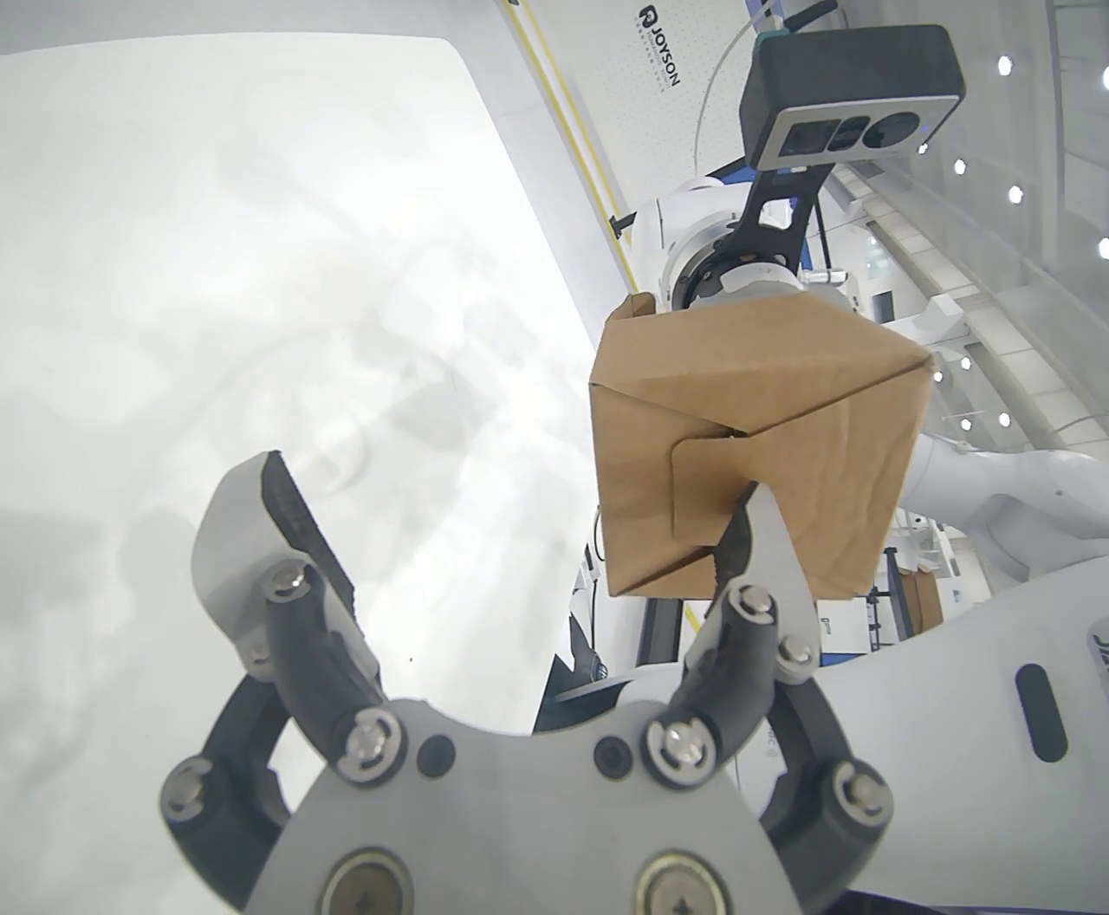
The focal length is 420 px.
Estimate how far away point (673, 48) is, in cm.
203.7
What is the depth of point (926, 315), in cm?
457.3
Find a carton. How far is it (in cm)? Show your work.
Location: (755, 451)
Opposite edges: (594, 444), (913, 446)
Size in the image = sqrt((913 - 594)**2 + (446 - 444)**2) = 319 px
Real size ~ 8.1 cm
Depth = focal length * real size / size in the image = 420 * 8.1 / 319 = 10.7 cm
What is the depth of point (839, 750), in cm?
6.7
